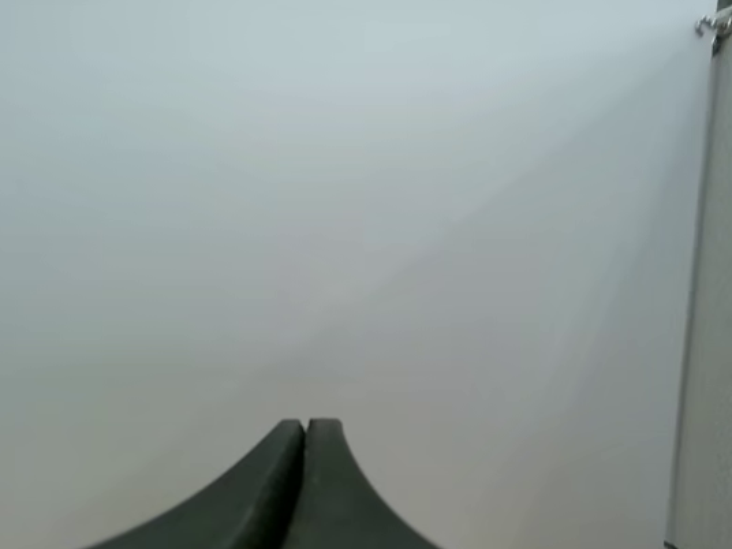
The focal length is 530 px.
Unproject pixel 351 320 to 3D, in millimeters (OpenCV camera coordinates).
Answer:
(-15, 48, 555)

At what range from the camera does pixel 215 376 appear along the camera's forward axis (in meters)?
0.552

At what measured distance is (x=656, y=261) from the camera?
0.574 metres

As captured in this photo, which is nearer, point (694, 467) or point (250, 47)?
point (250, 47)

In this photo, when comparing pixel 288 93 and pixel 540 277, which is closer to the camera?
pixel 288 93

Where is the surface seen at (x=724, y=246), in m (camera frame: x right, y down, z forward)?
(0.371, -0.029, 0.544)

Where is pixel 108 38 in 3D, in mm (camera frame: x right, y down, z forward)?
(-239, -218, 496)

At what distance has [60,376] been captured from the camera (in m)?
0.540

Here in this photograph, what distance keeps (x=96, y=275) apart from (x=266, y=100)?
24.2 cm

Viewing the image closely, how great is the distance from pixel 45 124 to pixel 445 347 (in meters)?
0.451

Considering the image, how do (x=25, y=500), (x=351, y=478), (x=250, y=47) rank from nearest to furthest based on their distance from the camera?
(x=351, y=478)
(x=250, y=47)
(x=25, y=500)

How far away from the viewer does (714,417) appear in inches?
21.74

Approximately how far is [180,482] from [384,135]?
42.7 cm

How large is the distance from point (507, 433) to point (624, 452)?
144 millimetres

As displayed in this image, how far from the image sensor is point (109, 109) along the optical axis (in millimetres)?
505

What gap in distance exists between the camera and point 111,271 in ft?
1.733

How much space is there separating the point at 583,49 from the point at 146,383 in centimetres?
56.3

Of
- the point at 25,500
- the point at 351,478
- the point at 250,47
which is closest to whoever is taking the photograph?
the point at 351,478

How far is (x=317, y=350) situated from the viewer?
0.557 meters

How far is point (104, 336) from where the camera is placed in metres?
0.538

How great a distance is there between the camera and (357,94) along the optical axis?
0.523 m

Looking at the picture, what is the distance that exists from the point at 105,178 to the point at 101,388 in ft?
0.708

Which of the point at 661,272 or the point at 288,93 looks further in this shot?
the point at 661,272
